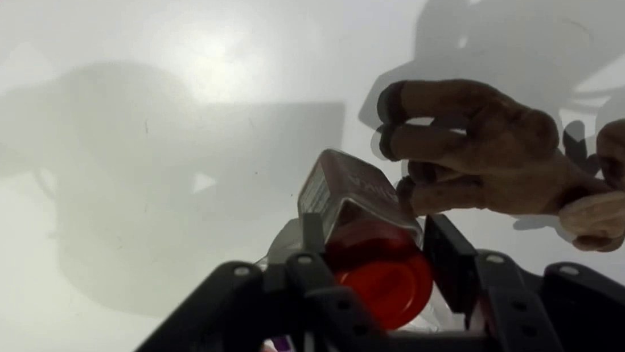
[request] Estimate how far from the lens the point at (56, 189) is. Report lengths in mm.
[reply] It's 404 millimeters away.
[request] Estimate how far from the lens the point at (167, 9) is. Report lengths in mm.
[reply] It's 329 millimeters away.
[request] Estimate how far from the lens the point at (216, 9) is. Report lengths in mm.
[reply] It's 327 millimeters away.
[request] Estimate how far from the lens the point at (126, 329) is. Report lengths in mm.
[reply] It's 476 millimeters away.
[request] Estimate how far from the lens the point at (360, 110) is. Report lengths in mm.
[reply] It's 355 millimeters away.
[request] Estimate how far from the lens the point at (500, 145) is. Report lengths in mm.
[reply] It's 274 millimeters away.
